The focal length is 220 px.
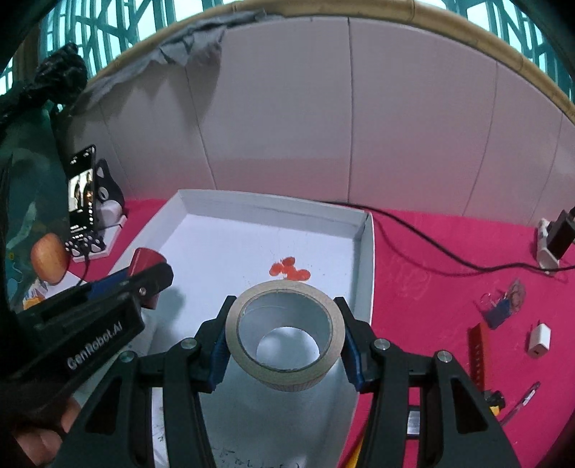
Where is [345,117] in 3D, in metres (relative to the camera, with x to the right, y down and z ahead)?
(0.068, -0.142, 0.216)

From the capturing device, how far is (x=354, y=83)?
18.5 cm

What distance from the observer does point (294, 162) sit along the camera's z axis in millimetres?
270

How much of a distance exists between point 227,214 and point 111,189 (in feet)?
0.73

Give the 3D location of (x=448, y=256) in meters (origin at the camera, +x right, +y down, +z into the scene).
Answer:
(0.199, 0.016, 0.216)

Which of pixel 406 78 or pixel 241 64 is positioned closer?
pixel 406 78

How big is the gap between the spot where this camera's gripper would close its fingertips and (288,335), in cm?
6.5

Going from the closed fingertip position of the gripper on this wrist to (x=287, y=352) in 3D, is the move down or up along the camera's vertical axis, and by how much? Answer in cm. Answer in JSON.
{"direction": "down", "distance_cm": 5.3}

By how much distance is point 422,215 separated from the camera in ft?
0.89

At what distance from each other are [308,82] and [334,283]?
0.708 feet

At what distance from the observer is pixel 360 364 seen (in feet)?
0.21

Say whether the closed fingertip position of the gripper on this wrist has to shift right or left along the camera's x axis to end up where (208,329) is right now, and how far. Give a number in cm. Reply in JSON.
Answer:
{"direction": "left", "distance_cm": 3.2}

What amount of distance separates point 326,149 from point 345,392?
250 millimetres

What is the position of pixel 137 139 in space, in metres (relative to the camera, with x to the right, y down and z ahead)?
(-0.235, -0.166, 0.268)

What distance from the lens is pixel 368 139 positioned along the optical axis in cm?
22.9

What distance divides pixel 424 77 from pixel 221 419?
0.38 m

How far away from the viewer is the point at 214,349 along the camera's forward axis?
0.233 ft

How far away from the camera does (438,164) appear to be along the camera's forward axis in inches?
8.78

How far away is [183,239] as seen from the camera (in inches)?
10.58

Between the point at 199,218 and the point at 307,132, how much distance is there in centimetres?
18.3

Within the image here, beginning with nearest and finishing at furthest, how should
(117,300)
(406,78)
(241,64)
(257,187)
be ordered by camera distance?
(117,300), (406,78), (241,64), (257,187)

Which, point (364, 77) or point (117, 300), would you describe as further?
point (364, 77)

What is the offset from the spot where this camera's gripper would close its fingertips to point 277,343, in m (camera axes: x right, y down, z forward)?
(-0.007, 0.048, 0.045)

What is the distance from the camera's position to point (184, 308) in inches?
7.91

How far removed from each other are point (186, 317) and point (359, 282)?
17.1cm

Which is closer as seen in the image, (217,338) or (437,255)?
(217,338)

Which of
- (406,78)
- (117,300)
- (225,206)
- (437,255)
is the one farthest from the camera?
(225,206)
